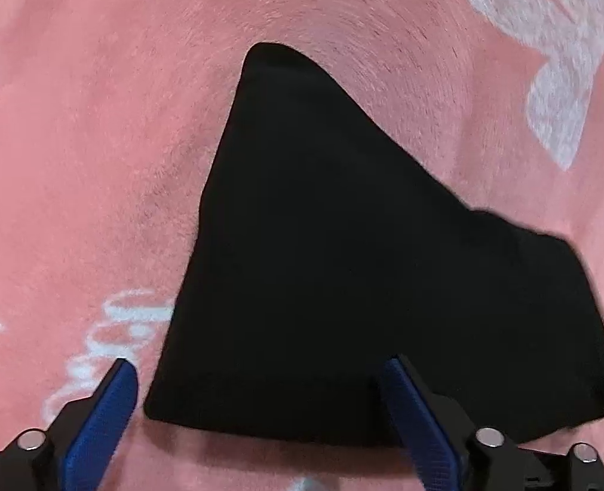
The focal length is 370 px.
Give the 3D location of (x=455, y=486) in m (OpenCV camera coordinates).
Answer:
(0.037, 0.054, 0.066)

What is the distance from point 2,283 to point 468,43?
0.390 metres

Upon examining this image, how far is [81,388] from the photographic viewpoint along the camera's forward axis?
0.125m

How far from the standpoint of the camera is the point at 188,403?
0.131 metres

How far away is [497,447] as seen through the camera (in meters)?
0.071

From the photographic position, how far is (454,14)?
26.7 centimetres

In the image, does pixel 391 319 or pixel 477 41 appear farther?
pixel 477 41

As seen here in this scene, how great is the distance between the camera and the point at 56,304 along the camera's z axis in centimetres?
14.0

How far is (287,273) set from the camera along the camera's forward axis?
169mm

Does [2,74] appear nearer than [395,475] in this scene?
No

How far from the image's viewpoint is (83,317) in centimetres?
14.3

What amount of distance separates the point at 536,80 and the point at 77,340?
0.434 m

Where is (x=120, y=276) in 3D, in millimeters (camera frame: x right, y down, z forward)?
(-87, 14, 163)

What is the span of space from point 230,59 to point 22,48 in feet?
0.552

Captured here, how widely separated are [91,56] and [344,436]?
28.6 cm

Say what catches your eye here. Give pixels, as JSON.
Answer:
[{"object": "black pants", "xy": [319, 271]}]

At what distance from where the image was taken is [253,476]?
5.22 inches

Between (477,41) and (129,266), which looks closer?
(129,266)
